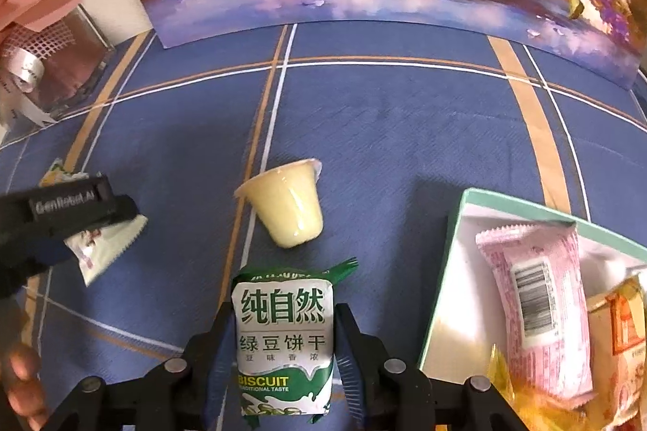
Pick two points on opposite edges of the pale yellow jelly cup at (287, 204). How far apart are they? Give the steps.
True size ≈ 4.0 cm
Endpoints: (273, 167), (302, 243)
Size in pixels = √((302 − 273)² + (243 − 167)²) = 81 px
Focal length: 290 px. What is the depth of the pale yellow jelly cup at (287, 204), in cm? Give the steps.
Distance = focal length × true size / size in pixels = 290 × 4.0 / 81 = 14.3 cm
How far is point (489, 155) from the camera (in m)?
0.150
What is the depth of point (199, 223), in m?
0.185
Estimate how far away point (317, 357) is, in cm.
10.2
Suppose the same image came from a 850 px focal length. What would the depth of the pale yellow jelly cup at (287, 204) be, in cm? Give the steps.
Distance = focal length × true size / size in pixels = 850 × 4.0 / 81 = 42.0 cm
